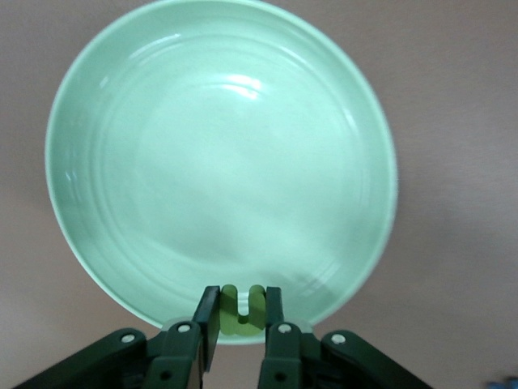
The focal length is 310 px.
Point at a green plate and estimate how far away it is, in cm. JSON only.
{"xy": [218, 162], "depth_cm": 19.3}
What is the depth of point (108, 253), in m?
0.208
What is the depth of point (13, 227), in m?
0.235
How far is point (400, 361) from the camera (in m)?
0.222
